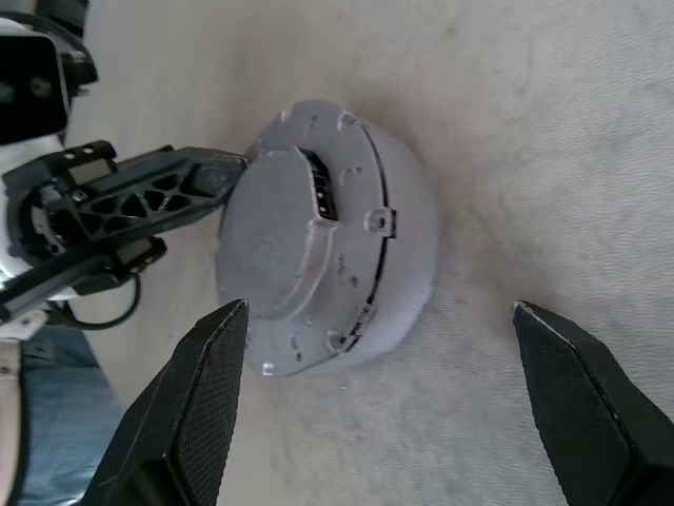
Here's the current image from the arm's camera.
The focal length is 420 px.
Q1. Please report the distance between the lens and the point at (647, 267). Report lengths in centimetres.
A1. 8.9cm

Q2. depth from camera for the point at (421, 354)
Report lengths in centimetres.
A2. 12.4cm

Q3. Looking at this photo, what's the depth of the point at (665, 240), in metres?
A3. 0.087m

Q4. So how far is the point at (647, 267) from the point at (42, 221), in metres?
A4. 0.188m

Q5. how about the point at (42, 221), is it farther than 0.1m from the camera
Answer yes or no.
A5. yes

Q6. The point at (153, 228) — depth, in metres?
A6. 0.151m

